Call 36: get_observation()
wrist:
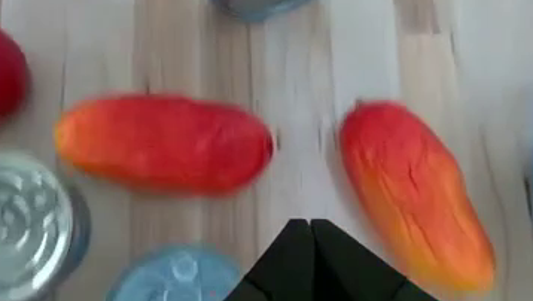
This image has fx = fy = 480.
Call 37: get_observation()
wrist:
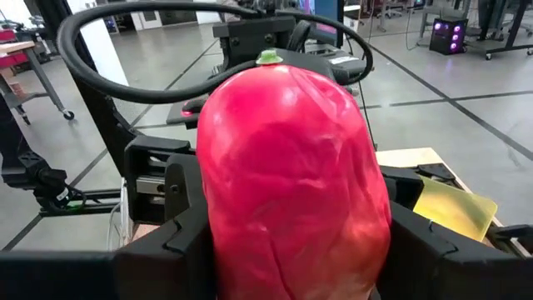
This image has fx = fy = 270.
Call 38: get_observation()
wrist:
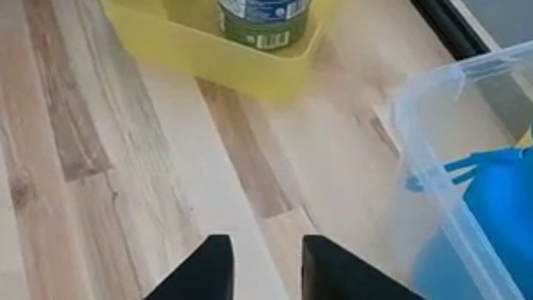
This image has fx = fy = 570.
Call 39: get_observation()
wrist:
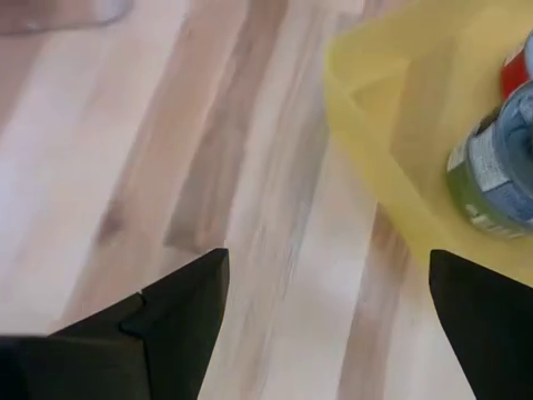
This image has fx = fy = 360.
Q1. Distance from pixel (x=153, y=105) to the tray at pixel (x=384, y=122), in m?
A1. 0.168 metres.

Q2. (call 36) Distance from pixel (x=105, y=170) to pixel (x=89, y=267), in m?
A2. 0.071 metres.

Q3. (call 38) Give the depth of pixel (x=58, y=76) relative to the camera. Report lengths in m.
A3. 0.508 metres.

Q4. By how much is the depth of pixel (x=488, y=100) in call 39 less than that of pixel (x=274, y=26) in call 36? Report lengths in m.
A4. 0.063 metres.

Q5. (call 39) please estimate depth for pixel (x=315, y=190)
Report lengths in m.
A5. 0.248 metres.

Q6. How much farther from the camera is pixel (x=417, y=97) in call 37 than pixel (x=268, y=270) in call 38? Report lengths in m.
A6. 2.631 metres.

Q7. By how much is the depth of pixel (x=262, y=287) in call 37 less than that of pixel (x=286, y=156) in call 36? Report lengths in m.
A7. 0.241 metres.

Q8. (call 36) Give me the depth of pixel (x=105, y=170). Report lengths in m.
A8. 0.260 metres.

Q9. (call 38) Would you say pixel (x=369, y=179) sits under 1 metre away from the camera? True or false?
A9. True.

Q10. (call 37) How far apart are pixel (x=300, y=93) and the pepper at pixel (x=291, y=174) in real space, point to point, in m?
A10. 0.022 metres.

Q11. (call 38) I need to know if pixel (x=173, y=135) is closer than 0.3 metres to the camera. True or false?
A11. False.

